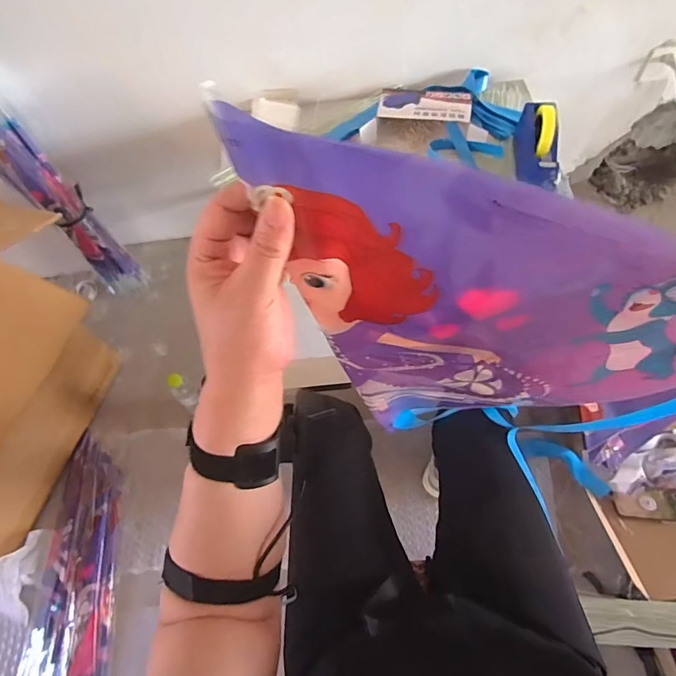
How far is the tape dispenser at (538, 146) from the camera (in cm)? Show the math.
Endpoints: (535, 102), (537, 186)
Actual size ~ 17.8 cm
Size in the image = sqrt((537 - 535)**2 + (186 - 102)**2) = 84 px
Focal length ~ 440 px
Depth = focal length * actual size / size in the image = 440 * 17.8 / 84 = 93.2 cm
